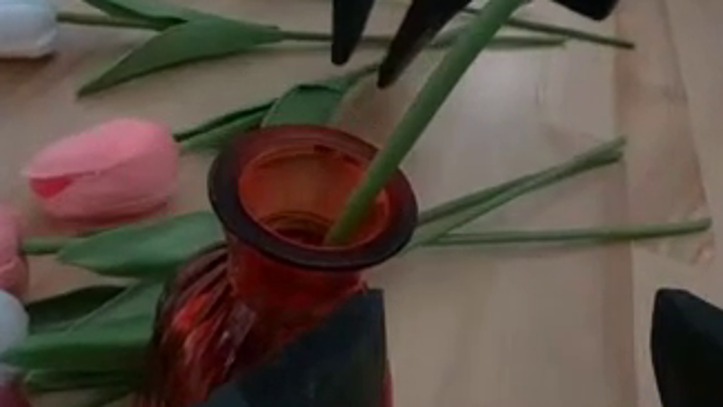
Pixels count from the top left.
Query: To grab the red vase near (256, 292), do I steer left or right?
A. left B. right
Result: A
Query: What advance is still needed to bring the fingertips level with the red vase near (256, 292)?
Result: 0.9 in.
